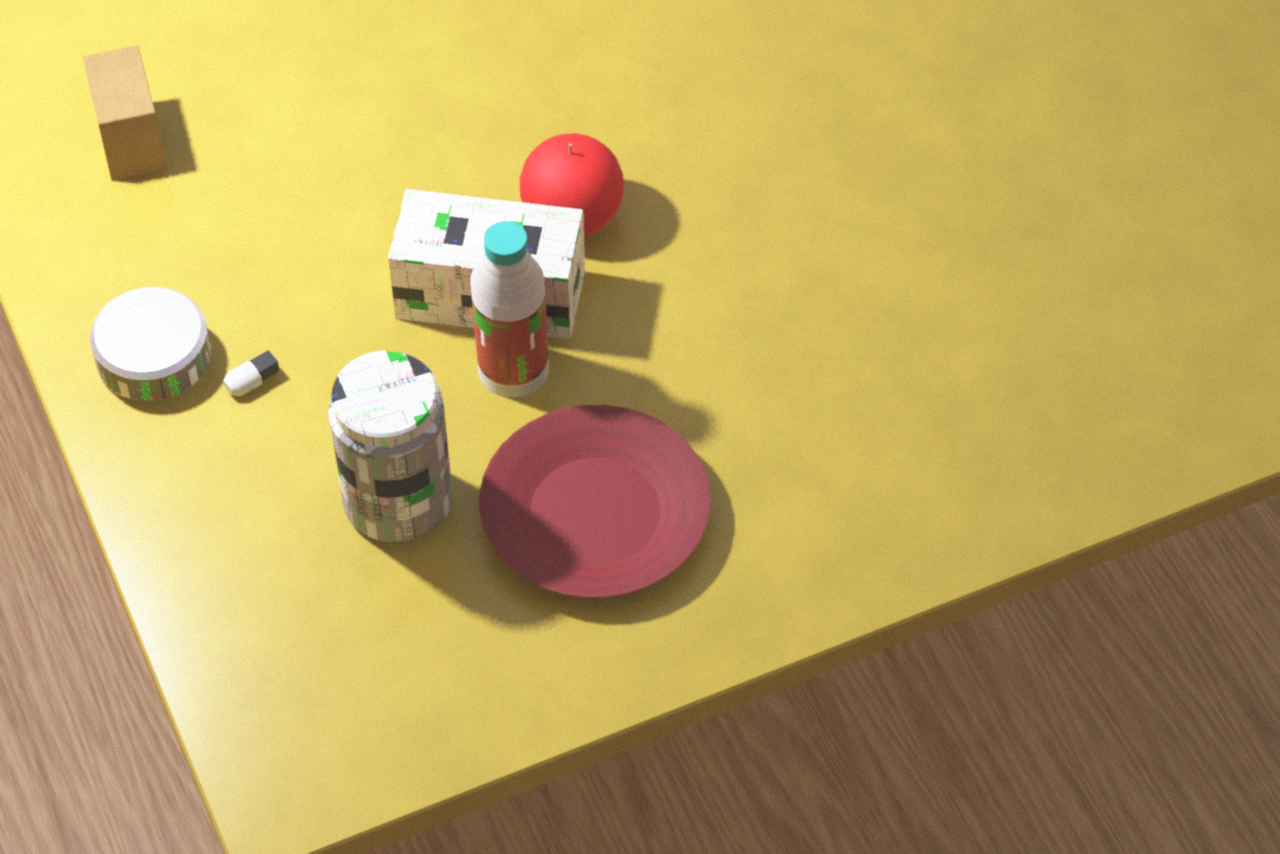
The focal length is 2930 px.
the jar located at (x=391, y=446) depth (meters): 1.98
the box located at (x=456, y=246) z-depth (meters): 2.14
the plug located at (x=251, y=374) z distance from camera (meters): 2.14
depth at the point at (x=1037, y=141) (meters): 2.29
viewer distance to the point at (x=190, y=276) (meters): 2.22
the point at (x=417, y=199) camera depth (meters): 2.16
